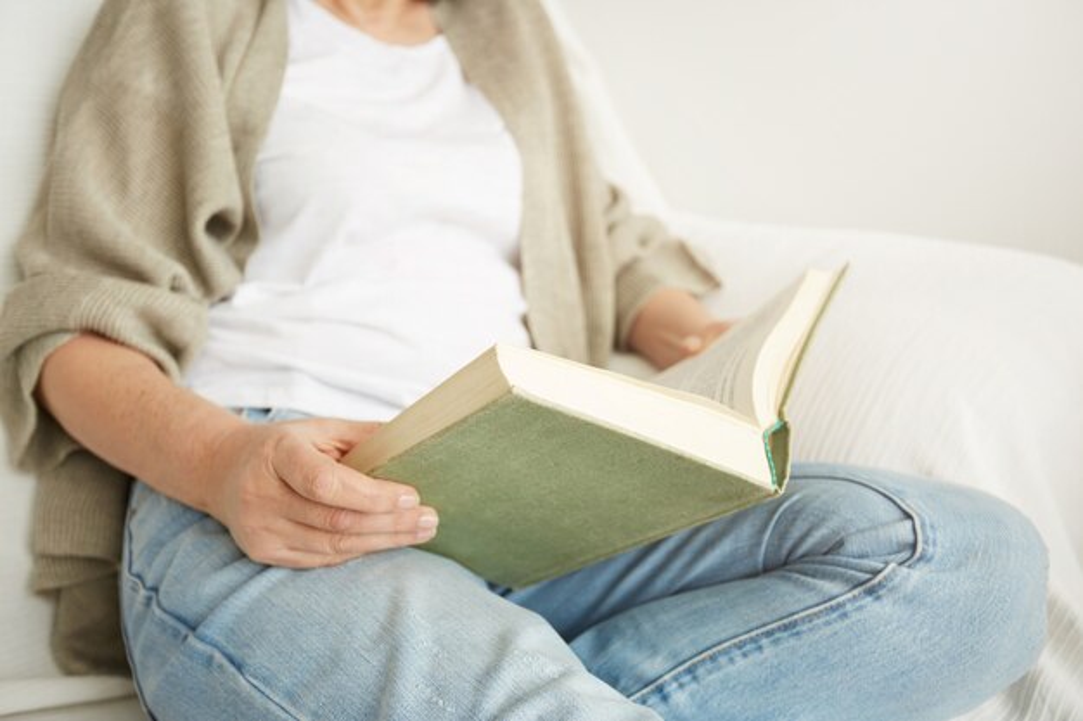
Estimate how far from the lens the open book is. approximately 86.4 cm
